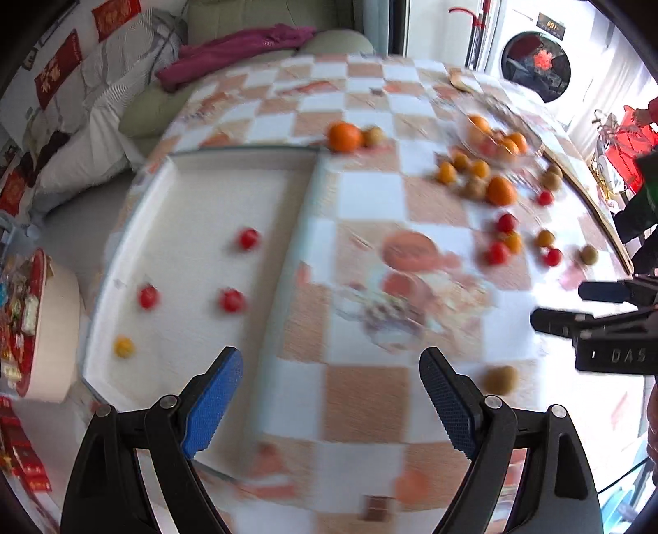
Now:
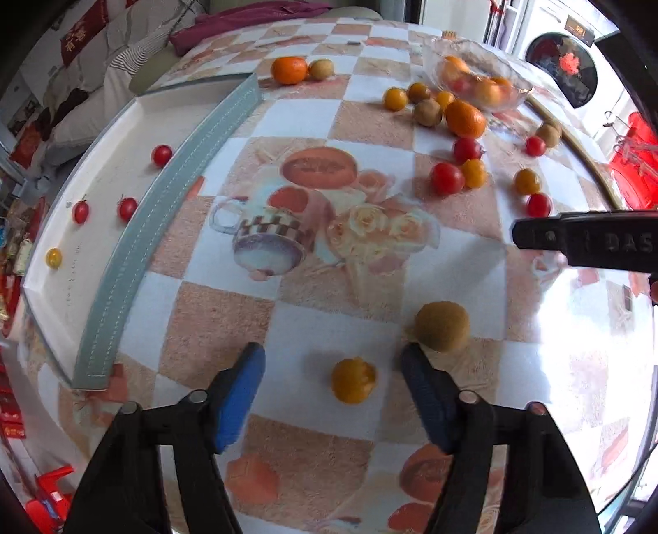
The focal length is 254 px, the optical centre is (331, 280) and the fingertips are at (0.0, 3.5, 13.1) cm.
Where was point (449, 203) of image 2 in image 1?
[499, 270]
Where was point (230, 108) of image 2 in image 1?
[315, 191]
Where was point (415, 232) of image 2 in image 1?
[484, 298]
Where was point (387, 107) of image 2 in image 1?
[438, 180]
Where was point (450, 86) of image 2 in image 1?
[480, 150]
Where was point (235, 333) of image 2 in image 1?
[386, 396]
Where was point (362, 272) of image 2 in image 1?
[460, 334]
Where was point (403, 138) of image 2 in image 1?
[459, 214]
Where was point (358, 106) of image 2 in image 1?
[416, 180]
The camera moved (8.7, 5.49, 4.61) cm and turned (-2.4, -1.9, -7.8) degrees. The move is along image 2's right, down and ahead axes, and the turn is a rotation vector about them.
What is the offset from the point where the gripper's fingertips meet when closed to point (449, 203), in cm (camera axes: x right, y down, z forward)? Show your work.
Same point in image 1: (499, 270)
Lens distortion: too large to triangulate
Depth by eye ≈ 14.8 cm
Right of the camera ≈ 7.7 cm
Down from the camera ≈ -5.1 cm
Offset = (right, down, depth) − fingertips = (7.7, -5.1, 14.8) − (0.0, 3.5, 13.1) = (7.7, -8.6, 1.7) cm
Between the fingers? no
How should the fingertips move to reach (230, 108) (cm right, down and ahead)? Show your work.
Same point in image 1: (315, 191)
Lens distortion: too large to triangulate
Depth by eye ≈ 16.1 cm
Right of the camera ≈ -8.3 cm
Down from the camera ≈ -14.1 cm
Offset = (right, down, depth) − fingertips = (-8.3, -14.1, 16.1) − (0.0, 3.5, 13.1) = (-8.3, -17.6, 3.0) cm
Between the fingers? no
